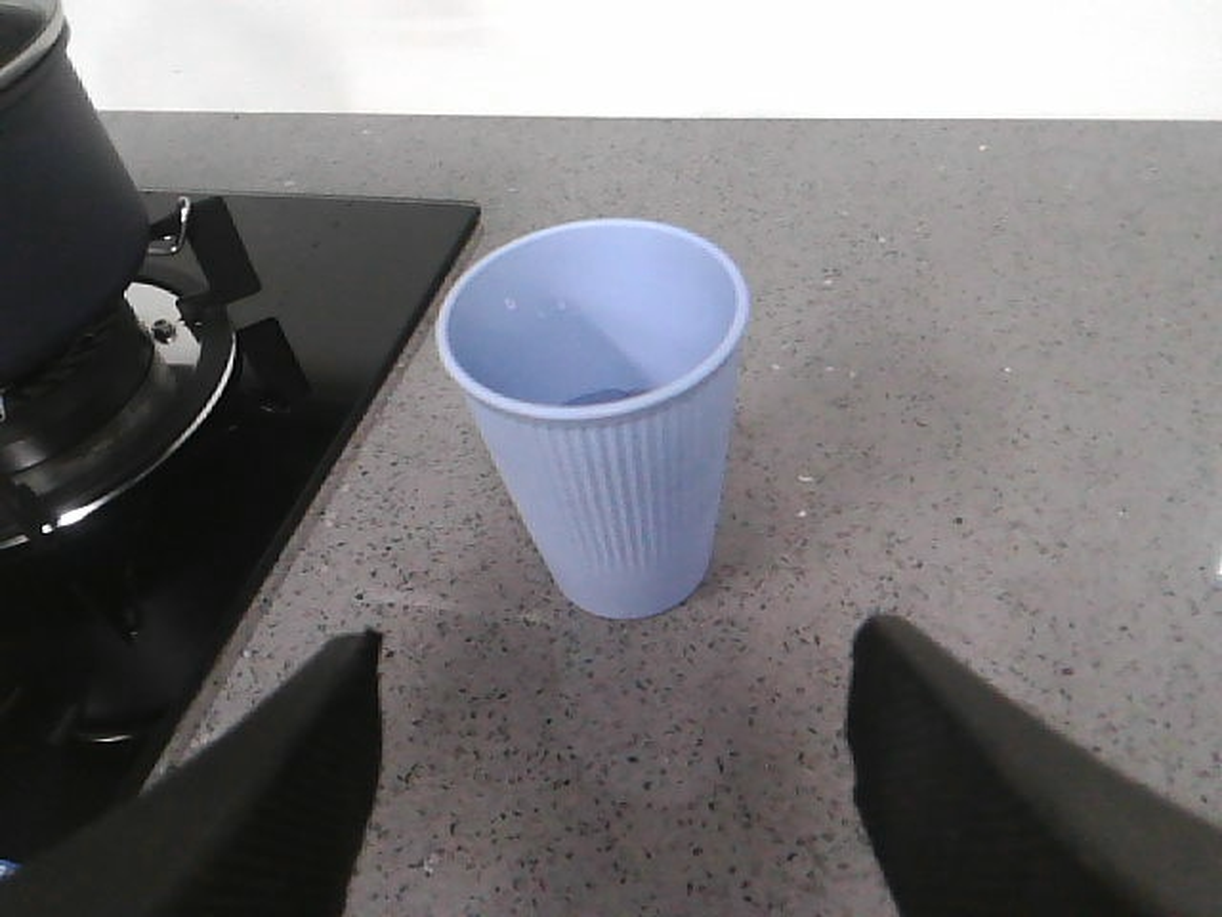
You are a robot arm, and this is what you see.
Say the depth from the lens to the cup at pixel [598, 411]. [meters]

0.218 m.

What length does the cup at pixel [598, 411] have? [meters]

It's 0.112 m long.

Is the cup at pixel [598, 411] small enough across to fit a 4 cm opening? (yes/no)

no

